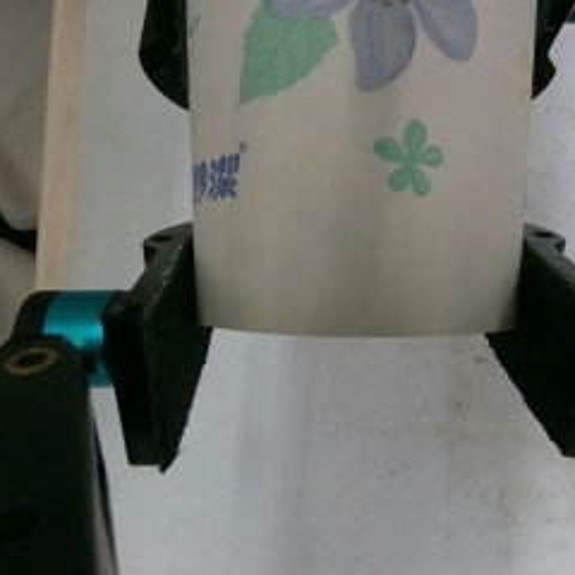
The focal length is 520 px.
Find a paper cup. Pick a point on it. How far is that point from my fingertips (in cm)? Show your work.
Where the fingertips would meet: at (347, 317), depth: about 11.2 cm
Paper cup: at (360, 94), depth: about 6.0 cm
Ahead = object depth - fingertip depth = 6.0 - 11.2 = -5.2 cm
Right of the fingertips: about -0.3 cm
Down from the fingertips: about -2.9 cm
Distance = sqrt(ahead^2 + right^2 + down^2) = sqrt((-5.2)^2 + (-0.3)^2 + (-2.9)^2) = 6.0 cm
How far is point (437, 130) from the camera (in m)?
0.062
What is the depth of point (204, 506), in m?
0.186
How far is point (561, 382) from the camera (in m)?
0.076
